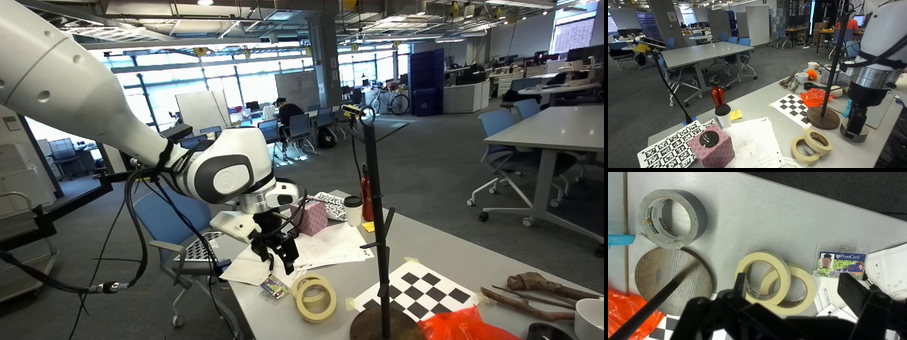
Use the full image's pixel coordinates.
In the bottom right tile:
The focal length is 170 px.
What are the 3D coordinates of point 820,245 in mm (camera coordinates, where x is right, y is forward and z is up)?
(126, 345, 21)

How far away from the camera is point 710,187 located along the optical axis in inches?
12.74

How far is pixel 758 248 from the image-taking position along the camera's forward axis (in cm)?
35.7

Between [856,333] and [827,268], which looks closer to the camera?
[856,333]

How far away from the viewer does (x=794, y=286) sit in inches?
15.07

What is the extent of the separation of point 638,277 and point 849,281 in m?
0.417

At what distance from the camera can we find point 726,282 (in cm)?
39.2

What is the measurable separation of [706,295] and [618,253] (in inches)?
8.27

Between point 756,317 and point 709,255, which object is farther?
point 709,255

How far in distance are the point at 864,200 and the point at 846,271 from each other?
893 millimetres

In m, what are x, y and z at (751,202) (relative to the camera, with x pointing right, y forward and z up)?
(-0.012, 0.327, 0.104)

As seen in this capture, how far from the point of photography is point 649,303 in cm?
30.4

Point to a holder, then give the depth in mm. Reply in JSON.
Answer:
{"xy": [841, 265], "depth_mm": 347}

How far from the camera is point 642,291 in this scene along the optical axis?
0.391m

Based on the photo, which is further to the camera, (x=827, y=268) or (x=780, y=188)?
(x=827, y=268)

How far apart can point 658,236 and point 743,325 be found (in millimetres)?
289

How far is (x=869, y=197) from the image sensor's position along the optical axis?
1.016 metres

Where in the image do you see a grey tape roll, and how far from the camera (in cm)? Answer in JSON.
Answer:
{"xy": [698, 221], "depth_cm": 29.8}

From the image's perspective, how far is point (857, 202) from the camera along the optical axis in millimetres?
1031
